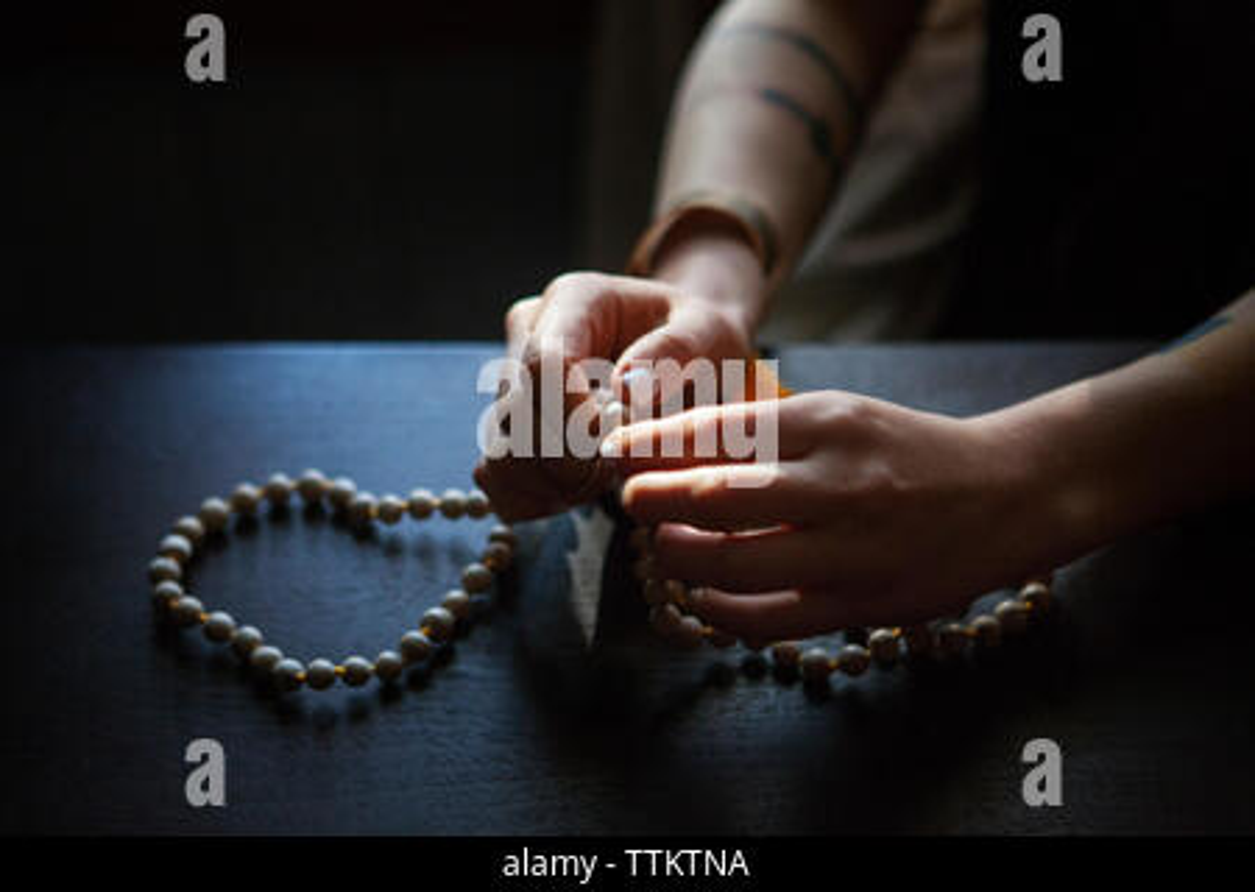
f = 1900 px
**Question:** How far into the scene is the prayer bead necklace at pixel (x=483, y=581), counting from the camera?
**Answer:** 76.9 centimeters.

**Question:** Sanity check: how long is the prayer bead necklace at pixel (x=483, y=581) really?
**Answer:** 34.0 centimeters.

